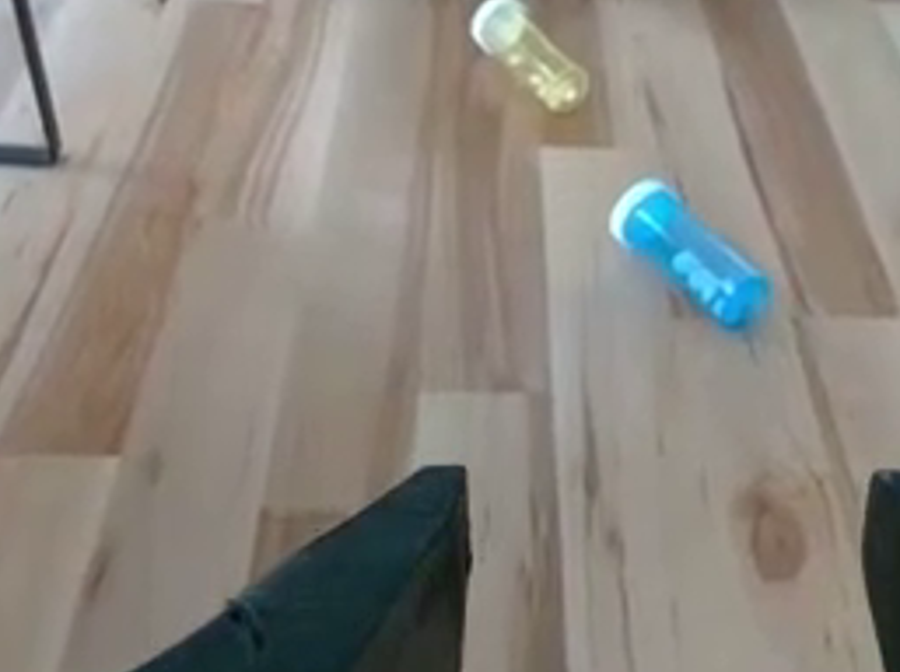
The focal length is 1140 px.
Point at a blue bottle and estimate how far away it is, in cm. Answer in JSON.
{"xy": [723, 281], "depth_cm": 40.7}
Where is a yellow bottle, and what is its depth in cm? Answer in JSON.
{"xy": [502, 26], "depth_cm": 51.7}
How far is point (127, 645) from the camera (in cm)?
29.9
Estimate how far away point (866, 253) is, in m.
0.451
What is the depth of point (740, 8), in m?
0.593
